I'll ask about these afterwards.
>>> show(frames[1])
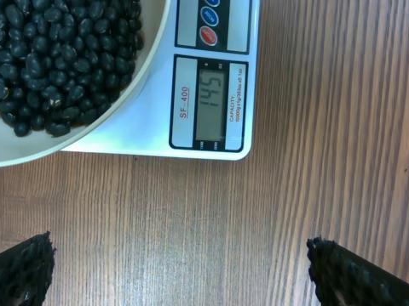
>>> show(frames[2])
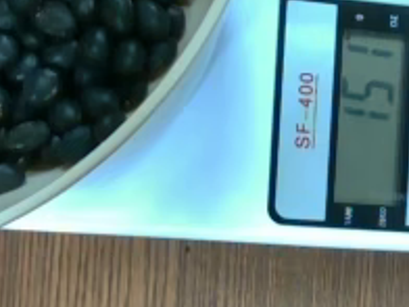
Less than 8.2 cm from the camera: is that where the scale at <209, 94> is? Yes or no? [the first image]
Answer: no
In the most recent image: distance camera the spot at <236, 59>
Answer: approx. 20.1 cm
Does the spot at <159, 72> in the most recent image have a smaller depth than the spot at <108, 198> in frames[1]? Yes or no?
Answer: yes
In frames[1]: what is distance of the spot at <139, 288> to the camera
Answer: approx. 21.9 cm
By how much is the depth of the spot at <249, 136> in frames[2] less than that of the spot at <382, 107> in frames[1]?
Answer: 3.4 cm
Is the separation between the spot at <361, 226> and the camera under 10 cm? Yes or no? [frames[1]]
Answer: no
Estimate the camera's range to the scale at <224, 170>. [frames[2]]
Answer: approx. 19.9 cm
